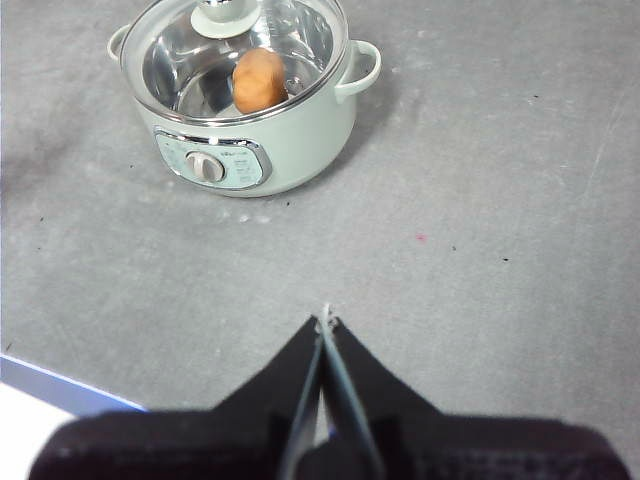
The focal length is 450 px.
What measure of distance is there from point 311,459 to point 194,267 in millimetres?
424

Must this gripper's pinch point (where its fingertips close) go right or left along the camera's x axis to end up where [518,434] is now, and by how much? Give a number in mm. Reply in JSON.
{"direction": "right", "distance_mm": 24}

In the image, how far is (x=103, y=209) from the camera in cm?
54.7

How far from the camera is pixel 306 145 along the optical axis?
0.473 m

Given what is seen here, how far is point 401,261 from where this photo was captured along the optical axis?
1.591 ft

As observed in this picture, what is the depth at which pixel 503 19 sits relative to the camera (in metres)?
0.660

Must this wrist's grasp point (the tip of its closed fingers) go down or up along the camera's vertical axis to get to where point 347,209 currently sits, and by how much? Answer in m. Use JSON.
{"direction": "up", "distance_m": 0.059}

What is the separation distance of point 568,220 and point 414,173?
17.4cm

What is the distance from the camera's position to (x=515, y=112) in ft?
1.876

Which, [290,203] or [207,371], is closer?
[207,371]

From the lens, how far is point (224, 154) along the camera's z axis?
0.445 meters

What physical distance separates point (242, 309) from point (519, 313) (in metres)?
0.279

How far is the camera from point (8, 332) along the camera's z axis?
1.566 feet

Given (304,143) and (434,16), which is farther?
(434,16)

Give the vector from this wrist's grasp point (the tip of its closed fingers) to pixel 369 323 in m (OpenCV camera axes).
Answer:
(0.042, 0.060, 0.320)

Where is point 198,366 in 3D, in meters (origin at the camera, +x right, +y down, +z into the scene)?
(-0.128, 0.127, 0.446)

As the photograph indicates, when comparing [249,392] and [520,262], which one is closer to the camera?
[249,392]

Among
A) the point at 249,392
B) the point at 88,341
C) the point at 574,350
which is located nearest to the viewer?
the point at 249,392

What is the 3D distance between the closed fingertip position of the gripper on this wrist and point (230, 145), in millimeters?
337

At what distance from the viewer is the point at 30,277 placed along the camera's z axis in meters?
0.508

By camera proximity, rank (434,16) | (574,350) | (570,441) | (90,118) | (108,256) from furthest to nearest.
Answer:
(434,16), (90,118), (108,256), (574,350), (570,441)

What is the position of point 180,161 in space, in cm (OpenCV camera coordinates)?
(-15.4, -8.0, 47.1)

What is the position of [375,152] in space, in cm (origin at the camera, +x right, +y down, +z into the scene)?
(5.9, -10.7, 56.0)

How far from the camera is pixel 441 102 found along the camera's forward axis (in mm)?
591

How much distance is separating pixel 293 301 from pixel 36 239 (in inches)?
12.55

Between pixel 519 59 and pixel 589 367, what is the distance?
0.415m

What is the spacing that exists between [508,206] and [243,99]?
1.044 feet
